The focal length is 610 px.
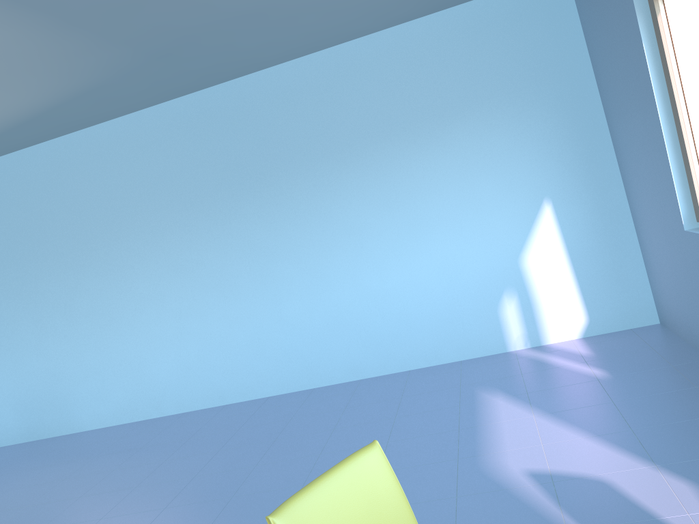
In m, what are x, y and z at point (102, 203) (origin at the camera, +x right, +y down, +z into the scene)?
(-2.04, -0.48, 5.02)

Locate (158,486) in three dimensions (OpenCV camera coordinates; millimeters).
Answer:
(-1107, 1300, 3511)

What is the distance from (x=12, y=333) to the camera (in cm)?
537

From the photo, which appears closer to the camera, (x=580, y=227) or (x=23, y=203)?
(x=580, y=227)

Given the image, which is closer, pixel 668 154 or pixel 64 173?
pixel 668 154

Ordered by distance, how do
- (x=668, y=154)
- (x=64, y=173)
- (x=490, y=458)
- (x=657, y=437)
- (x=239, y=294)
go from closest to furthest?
(x=657, y=437)
(x=490, y=458)
(x=668, y=154)
(x=239, y=294)
(x=64, y=173)

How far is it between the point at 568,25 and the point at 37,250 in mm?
4573

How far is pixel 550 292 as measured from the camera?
4.23m

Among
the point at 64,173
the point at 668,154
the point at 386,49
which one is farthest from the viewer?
the point at 64,173

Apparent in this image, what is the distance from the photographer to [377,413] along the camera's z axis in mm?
3769

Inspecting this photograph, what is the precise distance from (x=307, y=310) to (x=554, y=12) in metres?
2.79

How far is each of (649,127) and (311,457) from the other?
2.57 m

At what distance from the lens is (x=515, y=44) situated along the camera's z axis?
4290 millimetres

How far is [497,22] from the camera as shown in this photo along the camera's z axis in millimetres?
4318

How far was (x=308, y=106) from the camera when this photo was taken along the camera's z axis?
462cm

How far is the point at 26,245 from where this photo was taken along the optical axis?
205 inches

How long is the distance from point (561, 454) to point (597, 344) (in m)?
1.57

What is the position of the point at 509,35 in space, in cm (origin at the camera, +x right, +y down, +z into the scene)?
(114, -161, 430)

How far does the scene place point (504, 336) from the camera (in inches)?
170

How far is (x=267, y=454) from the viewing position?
11.7 ft

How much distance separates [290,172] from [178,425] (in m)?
2.15

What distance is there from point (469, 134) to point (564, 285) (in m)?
1.26

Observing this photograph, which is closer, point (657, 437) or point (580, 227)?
point (657, 437)
